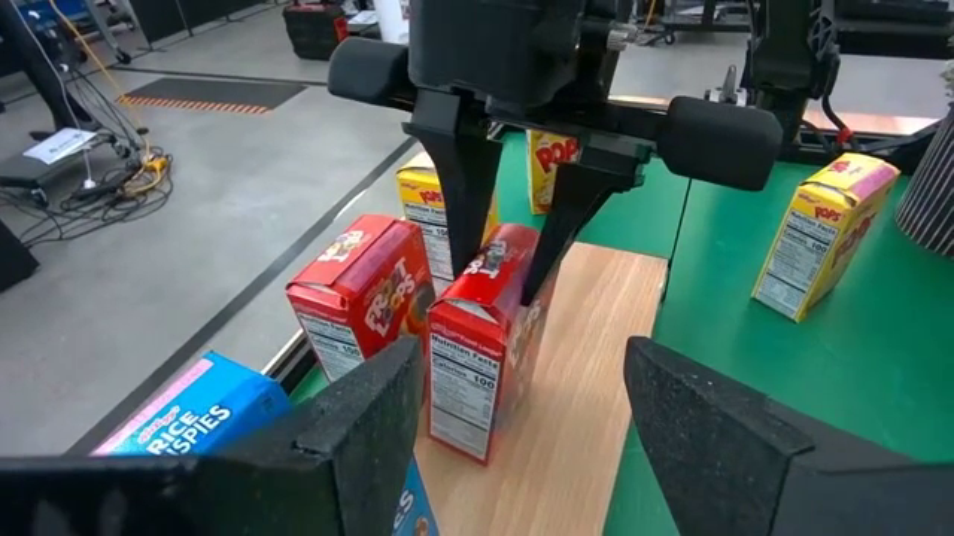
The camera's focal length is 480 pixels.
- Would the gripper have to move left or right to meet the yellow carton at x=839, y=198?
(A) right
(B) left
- A
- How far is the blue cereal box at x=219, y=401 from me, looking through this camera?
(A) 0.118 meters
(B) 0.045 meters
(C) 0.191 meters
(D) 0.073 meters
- C
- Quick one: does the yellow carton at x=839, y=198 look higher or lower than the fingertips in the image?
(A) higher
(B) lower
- A
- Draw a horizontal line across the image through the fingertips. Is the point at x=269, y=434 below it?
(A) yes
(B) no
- A
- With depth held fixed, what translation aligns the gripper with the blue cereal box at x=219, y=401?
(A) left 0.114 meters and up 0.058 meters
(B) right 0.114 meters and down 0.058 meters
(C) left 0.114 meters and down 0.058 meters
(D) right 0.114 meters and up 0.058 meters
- C
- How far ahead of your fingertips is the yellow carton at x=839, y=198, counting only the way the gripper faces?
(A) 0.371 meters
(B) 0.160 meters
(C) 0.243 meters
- C
